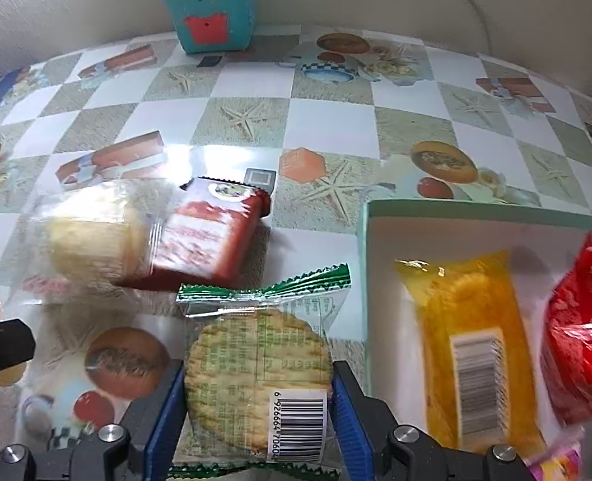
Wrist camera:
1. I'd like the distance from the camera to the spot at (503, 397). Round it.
11 centimetres
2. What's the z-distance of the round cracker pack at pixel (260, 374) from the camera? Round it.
10 centimetres
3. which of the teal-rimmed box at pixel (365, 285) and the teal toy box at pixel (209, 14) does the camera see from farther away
the teal toy box
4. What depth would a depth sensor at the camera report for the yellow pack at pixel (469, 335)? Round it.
13 centimetres
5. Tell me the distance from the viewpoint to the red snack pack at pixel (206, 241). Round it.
16 centimetres
